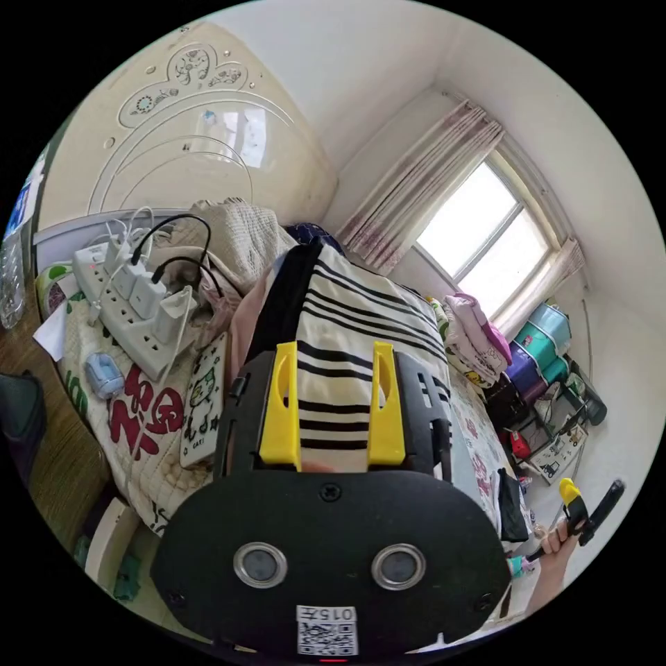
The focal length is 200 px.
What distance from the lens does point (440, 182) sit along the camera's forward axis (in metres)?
1.356

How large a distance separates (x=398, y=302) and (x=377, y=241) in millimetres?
1659

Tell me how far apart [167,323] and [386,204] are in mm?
2002

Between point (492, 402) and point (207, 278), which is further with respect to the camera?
point (492, 402)

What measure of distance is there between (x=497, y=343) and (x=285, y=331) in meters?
1.865

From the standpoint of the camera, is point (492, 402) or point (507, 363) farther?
point (492, 402)

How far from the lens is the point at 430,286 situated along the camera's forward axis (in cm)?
196.3

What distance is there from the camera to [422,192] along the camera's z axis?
1.442 metres

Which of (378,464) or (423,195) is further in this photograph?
(423,195)

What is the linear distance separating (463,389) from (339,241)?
176.2 centimetres

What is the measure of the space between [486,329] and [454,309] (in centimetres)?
33.3

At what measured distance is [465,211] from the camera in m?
1.655

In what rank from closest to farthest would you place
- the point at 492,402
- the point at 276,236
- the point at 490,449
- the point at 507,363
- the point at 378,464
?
the point at 378,464, the point at 276,236, the point at 490,449, the point at 507,363, the point at 492,402

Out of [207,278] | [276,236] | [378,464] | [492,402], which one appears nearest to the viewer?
[378,464]

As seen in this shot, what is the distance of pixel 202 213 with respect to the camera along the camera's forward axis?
0.369 m

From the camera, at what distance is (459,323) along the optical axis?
4.664 feet

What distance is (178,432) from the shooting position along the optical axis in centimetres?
20.1

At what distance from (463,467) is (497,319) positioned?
239.6 centimetres

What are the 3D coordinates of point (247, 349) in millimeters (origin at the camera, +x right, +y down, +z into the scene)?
(-126, 16, 267)

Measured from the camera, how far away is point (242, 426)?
6.9cm

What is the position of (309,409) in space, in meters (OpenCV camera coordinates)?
(-0.026, 0.074, 0.195)

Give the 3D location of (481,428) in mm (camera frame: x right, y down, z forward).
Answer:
(1017, 613, 1030)

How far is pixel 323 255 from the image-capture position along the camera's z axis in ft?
1.099
